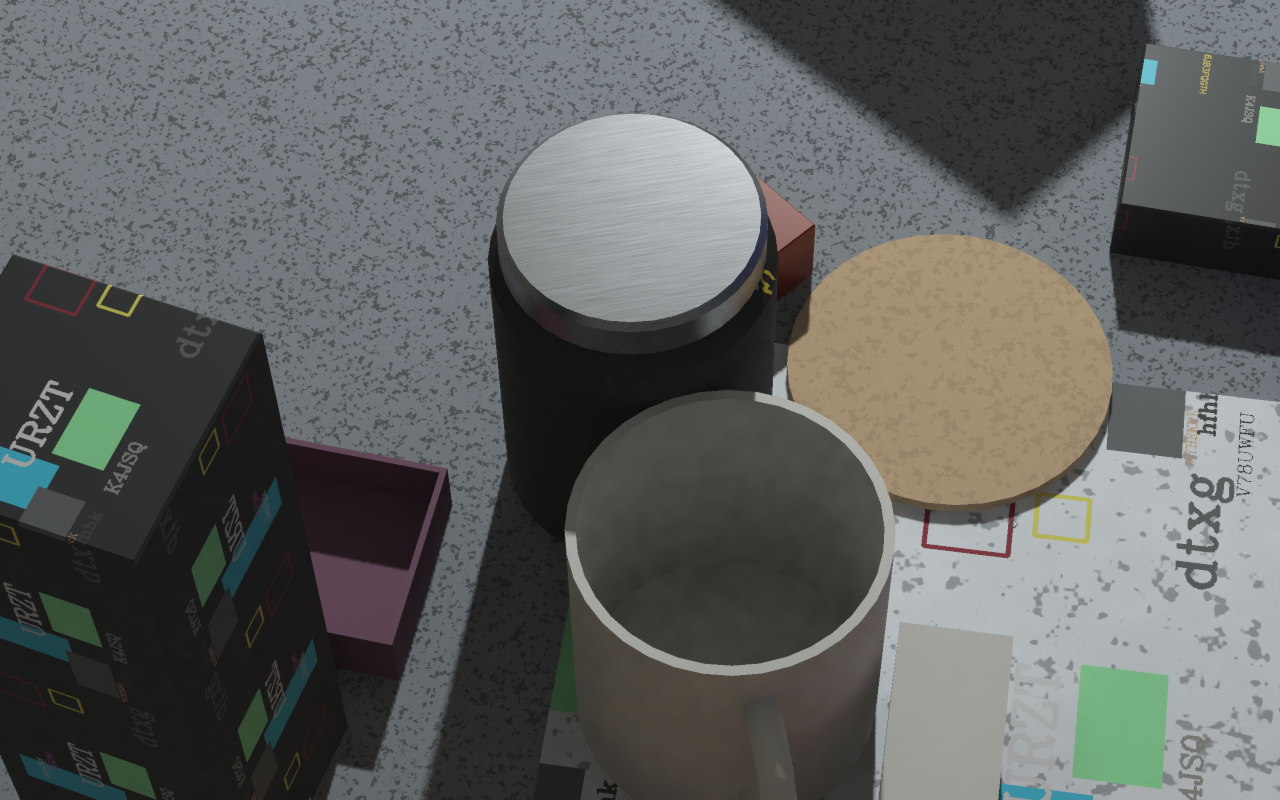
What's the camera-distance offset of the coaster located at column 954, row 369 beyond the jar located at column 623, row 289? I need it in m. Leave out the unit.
0.134
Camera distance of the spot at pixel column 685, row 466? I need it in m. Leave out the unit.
0.857
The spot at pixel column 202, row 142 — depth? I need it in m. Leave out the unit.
1.007
